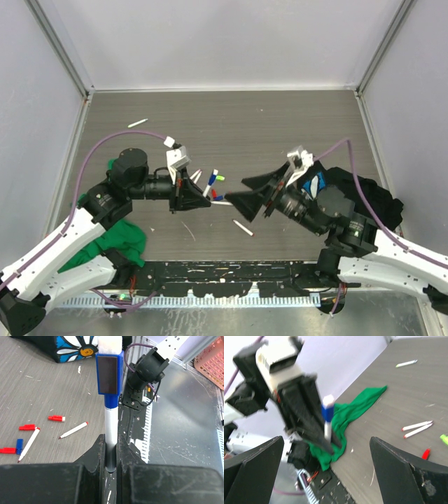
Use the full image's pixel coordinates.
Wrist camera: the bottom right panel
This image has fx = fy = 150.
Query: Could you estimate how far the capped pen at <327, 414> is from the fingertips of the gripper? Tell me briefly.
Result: Around 5 cm, I'd say.
